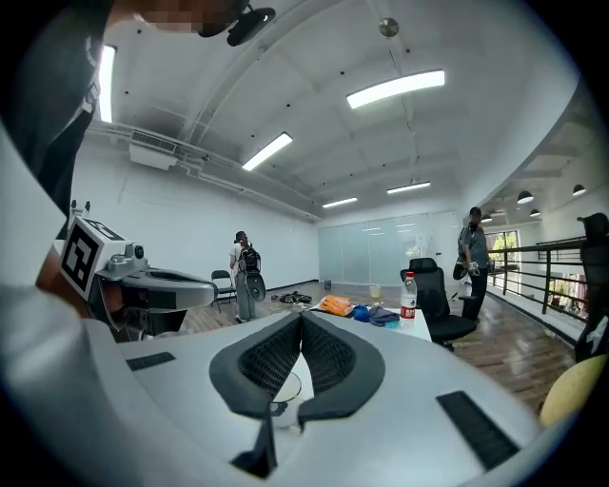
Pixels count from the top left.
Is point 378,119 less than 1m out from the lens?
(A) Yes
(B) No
(B) No
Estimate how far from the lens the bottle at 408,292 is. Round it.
0.5m.
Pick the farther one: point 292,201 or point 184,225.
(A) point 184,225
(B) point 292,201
(B) point 292,201
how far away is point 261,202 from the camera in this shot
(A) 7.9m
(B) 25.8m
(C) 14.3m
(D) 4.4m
(D) 4.4m
